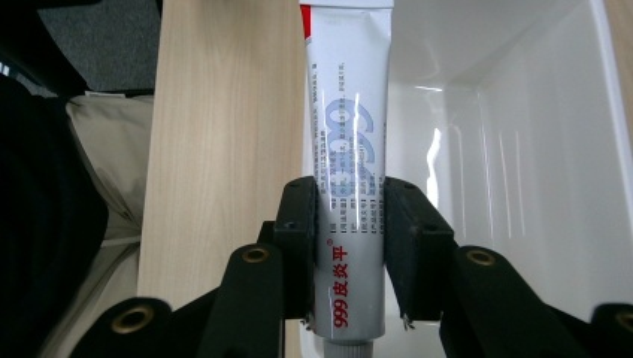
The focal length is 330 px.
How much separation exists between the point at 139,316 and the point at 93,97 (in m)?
0.475

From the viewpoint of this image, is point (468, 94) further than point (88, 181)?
No

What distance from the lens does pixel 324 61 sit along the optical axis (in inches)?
3.64

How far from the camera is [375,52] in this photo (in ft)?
0.303

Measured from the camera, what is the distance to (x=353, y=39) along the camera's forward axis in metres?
0.092

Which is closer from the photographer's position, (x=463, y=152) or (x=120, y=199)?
(x=463, y=152)

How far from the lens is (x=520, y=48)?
0.837 feet

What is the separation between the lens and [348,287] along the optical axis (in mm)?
88

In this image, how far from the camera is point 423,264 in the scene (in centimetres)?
7.1

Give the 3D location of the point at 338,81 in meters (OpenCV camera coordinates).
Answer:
(0.006, -0.028, 0.093)

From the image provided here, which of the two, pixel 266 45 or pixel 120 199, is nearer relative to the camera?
pixel 266 45

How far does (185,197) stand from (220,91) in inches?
4.40

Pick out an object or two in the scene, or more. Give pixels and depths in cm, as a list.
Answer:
- white ointment tube (350,172): 9.2 cm

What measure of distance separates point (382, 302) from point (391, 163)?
23.2 cm

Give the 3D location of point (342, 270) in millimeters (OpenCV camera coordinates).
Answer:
(7, 25, 89)

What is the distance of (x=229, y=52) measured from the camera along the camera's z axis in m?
0.339

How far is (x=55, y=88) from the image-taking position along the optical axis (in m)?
0.513

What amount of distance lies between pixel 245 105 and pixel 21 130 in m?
0.262
